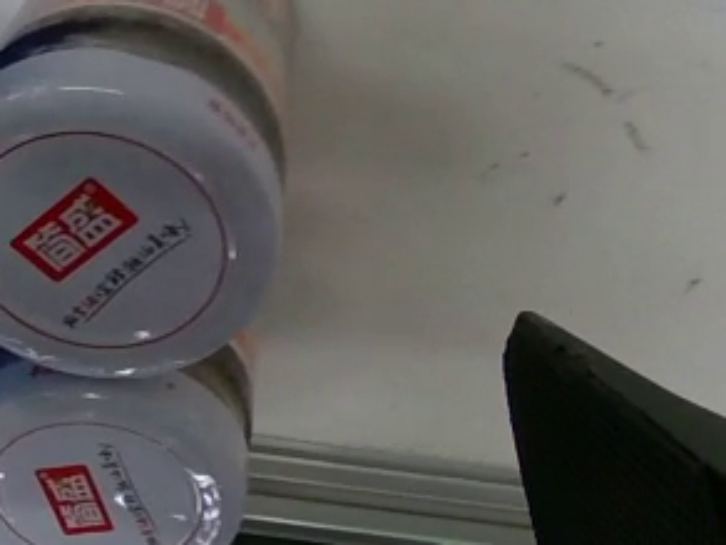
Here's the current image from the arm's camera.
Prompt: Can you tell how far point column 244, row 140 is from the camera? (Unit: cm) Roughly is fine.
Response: Maybe 15cm.

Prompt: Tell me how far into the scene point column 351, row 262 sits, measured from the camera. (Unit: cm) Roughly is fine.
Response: Roughly 28cm.

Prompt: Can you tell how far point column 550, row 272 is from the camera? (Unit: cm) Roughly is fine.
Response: Somewhere near 29cm.

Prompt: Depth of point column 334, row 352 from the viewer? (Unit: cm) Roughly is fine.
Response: Looks like 30cm.

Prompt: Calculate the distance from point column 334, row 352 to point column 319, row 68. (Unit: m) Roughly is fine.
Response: Just about 0.10m.

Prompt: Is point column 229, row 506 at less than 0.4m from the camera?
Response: Yes

